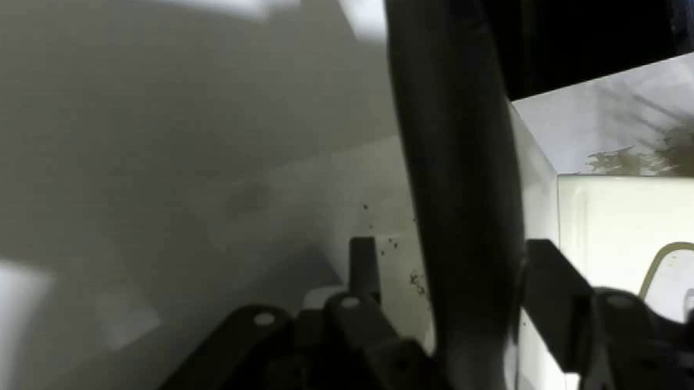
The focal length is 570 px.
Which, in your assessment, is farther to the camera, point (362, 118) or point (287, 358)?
point (362, 118)

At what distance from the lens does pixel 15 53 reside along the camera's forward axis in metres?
0.099

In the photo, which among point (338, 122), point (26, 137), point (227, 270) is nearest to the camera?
point (26, 137)

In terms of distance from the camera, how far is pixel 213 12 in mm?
141

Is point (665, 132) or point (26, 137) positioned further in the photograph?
point (665, 132)

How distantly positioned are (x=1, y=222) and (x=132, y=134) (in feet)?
0.103

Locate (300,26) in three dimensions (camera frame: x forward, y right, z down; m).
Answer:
(0.171, -0.014, -0.050)

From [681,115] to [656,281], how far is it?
42.6 centimetres

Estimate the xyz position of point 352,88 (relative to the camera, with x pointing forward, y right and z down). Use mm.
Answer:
(189, 2, -35)

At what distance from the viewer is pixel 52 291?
0.318 ft

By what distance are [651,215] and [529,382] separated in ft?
0.481

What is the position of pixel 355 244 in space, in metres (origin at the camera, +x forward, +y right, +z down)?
(0.156, 0.002, 0.014)

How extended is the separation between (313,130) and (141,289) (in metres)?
0.074

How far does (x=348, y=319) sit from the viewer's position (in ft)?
0.383

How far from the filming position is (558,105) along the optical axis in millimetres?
757

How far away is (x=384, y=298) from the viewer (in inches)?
7.24

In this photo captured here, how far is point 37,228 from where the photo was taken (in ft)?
0.318

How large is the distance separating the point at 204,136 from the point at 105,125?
2.5 cm

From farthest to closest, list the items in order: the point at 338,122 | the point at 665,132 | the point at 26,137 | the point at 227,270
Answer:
1. the point at 665,132
2. the point at 338,122
3. the point at 227,270
4. the point at 26,137

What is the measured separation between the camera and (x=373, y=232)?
185mm

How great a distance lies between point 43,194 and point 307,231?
0.238 feet

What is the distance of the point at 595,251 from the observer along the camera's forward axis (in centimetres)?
34.7

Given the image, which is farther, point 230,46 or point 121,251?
point 230,46
